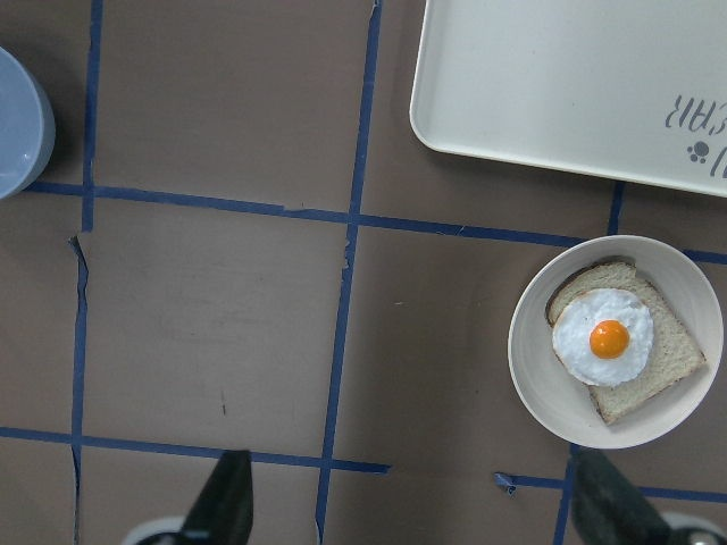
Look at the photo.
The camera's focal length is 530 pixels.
Operator: Give the distance from the end effector fingertips to the bread.
A. 847 mm B. 599 mm C. 424 mm
Robot: C. 424 mm
